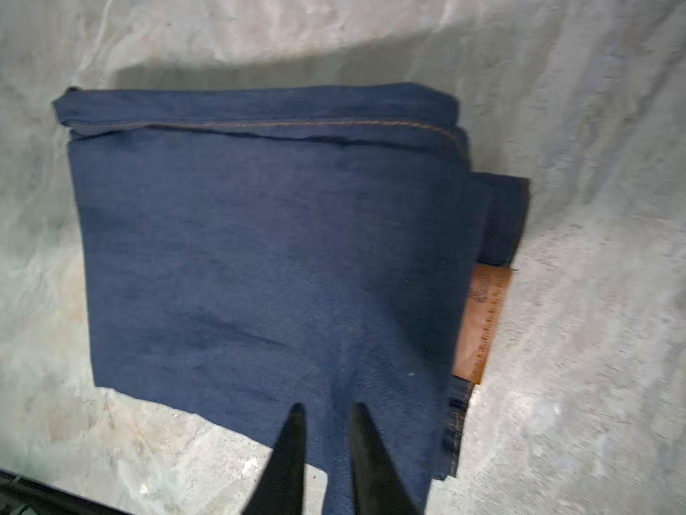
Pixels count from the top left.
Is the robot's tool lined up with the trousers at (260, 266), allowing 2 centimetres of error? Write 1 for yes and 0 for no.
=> 0
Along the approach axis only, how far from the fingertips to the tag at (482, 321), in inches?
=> about 2.7 inches
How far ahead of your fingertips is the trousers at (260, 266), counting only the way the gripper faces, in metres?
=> about 0.098 metres
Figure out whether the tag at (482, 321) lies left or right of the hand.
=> right
